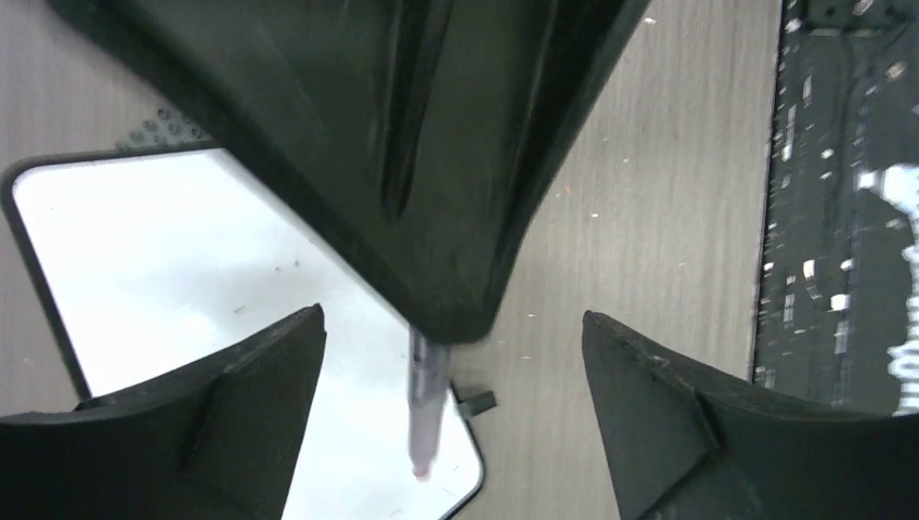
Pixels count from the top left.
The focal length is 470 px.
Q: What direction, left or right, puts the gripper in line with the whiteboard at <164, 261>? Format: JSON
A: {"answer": "left"}
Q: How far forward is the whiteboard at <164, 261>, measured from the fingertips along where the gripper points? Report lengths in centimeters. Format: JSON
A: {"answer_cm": 8.6}
